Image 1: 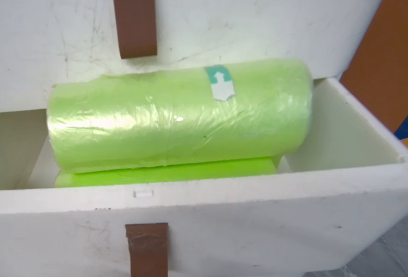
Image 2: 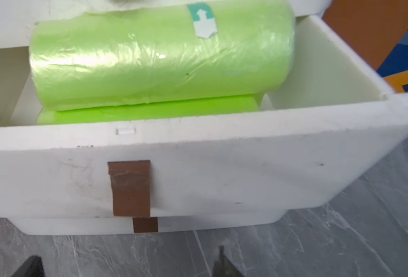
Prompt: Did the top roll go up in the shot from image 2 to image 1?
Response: No.

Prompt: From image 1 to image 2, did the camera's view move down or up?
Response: Down.

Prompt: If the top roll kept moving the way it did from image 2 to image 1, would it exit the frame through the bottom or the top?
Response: The bottom.

